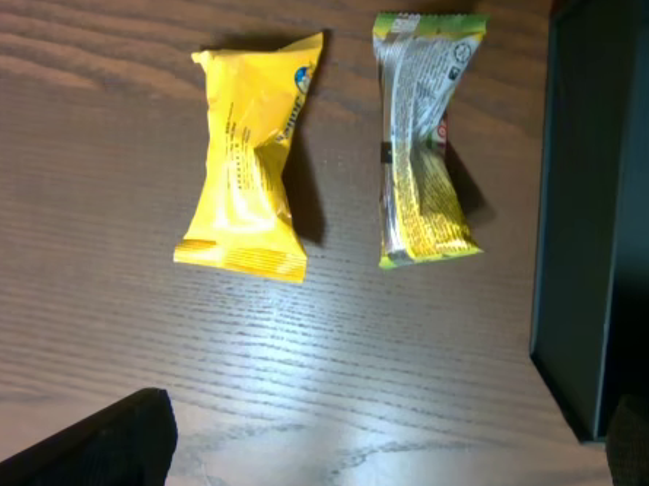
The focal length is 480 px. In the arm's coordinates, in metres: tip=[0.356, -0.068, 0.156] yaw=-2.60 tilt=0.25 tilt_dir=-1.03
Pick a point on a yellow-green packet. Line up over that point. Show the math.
Yellow-green packet: at (425, 44)
Where the gripper would land: (386, 258)
Error right in the image ≈ 0.015 m
Error up in the image ≈ 0.099 m
Image right, in the arm's axes = (cos(yaw), sin(yaw)) = (cos(-2.60), sin(-2.60)) = (-0.857, -0.516)
Image up, in the arm's axes = (-sin(yaw), cos(yaw)) = (0.516, -0.857)
Move = error right · image right + error up · image up = 0.015 · (-0.857, -0.516) + 0.099 · (0.516, -0.857) = (0.038, -0.093) m
New position = tip + move = (0.356, -0.068) + (0.038, -0.093) = (0.394, -0.161) m
Length of the move = √(0.038² + (-0.093)²) = 0.100 m
Lined up before the move (within 0.02 m)? 0.100 ≥ 0.02, so no
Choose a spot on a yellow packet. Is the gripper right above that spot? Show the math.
Yellow packet: at (241, 238)
Where the gripper would land: (386, 258)
Error right in the image ≈ -0.069 m
Error up in the image ≈ 0.011 m
Image right, in the arm's axes = (cos(yaw), sin(yaw)) = (cos(-2.60), sin(-2.60)) = (-0.857, -0.516)
Image up, in the arm's axes = (-sin(yaw), cos(yaw)) = (0.516, -0.857)
Move = error right · image right + error up · image up = -0.069 · (-0.857, -0.516) + 0.011 · (0.516, -0.857) = (0.065, 0.026) m
New position = tip + move = (0.356, -0.068) + (0.065, 0.026) = (0.421, -0.042) m
Length of the move = √(0.065² + 0.026²) = 0.070 m
Lined up (within 0.02 m)? 0.070 ≥ 0.02, so no
